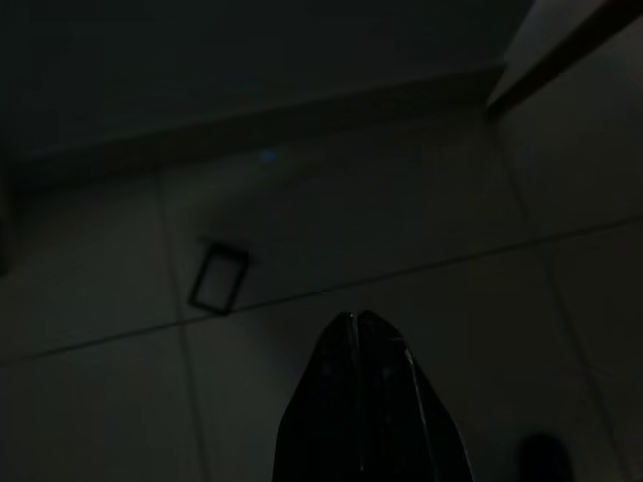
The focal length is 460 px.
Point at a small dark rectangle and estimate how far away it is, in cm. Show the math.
Pixel: (226, 256)
Opposite edges: (207, 310), (232, 247)
Span in pixels = √((232 − 207)² + (310 − 247)²) = 68 px
Real span ≈ 11.0 cm
Distance from the camera = focal length × real span ÷ span in pixels = 460 × 11.0 ÷ 68 = 74.4 cm
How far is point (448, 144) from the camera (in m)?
0.820
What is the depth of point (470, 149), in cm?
81.9
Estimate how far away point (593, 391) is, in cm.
69.6
